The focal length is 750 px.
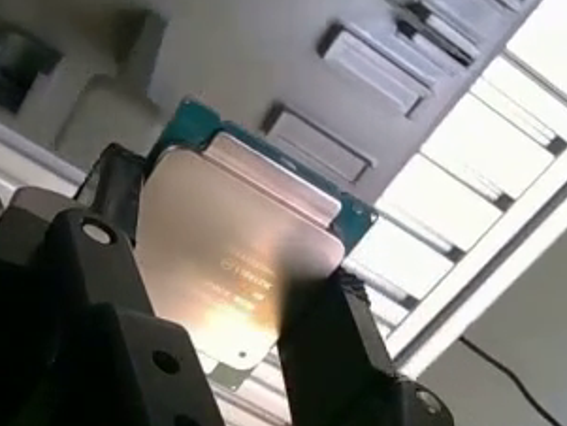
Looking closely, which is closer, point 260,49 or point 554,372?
point 260,49

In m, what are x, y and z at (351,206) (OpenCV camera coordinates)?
(0.013, -0.001, 0.145)

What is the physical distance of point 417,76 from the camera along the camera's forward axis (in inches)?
15.05

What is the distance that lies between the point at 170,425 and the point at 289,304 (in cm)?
7.3

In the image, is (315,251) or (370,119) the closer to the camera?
(315,251)

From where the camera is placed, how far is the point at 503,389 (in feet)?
5.307

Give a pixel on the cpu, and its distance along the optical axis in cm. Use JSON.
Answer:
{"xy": [232, 245], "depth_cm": 14.1}

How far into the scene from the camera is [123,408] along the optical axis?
75 mm

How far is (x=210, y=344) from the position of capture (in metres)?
0.147

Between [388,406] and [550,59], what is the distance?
32.2cm

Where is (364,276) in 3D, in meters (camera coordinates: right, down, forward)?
(0.047, 0.038, 0.444)

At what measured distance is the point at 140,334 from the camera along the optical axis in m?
0.086

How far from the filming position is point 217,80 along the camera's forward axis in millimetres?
375

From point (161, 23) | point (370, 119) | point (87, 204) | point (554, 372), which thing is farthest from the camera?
point (554, 372)

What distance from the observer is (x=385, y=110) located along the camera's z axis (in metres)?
0.389

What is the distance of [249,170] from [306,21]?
0.244 meters

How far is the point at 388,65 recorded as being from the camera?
37.4cm

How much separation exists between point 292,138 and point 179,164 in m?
0.250
